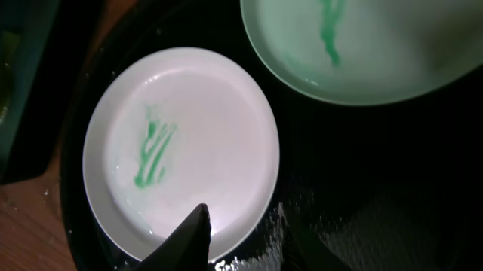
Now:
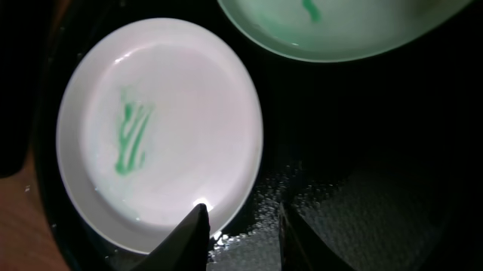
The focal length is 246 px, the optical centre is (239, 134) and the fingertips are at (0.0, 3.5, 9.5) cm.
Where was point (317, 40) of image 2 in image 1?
[336, 82]
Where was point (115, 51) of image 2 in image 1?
[145, 73]
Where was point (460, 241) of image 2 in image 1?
out of view
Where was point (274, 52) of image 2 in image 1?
[296, 90]
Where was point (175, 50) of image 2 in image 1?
[203, 77]
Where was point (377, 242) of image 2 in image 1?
out of view
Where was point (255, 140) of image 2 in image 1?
[271, 168]
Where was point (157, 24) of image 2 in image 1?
[188, 53]
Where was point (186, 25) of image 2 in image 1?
[215, 56]
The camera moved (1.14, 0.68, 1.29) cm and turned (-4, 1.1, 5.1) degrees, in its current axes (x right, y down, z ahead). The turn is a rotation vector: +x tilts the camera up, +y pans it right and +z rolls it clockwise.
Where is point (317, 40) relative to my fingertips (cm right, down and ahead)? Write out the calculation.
Match in image 1: (336, 82)
Lens distortion: small
Corrected for the turn = (336, 82) rotated by (4, -1.1, -5.1) degrees = (327, 56)
Parallax in y = 56 - 40 = 16 px
Pixels from centre = 56 - 134 = -78 px
Depth = (focal length * move down - pixels from centre * move ahead) / parallax = (246 * 0.68 - (-78) * 1.29) / 16 = (167.28 - (-100.62)) / 16 = 267.9 / 16 = 16.7 cm
Right of the camera = (x - centre x) * depth / focal length = (317 - 239) * 16.7 / 246 = 5.3 cm
Down from the camera = (y - centre y) * depth / focal length = (40 - 134) * 16.7 / 246 = -6.4 cm
Offset = (right, down, depth) - fingertips = (5.3, -6.4, 16.7) - (0.0, 3.5, 9.5) = (5.3, -9.9, 7.2) cm
Would closing now pinch that exact spot? no
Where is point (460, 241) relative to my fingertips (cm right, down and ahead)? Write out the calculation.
Match in image 1: out of view, so can't triangulate
Depth: about 14.9 cm
Right of the camera: about 13.6 cm
Down from the camera: about 6.6 cm
Offset = (right, down, depth) - fingertips = (13.6, 6.6, 14.9) - (0.0, 3.5, 9.5) = (13.6, 3.1, 5.4) cm
Would closing now pinch that exact spot? no
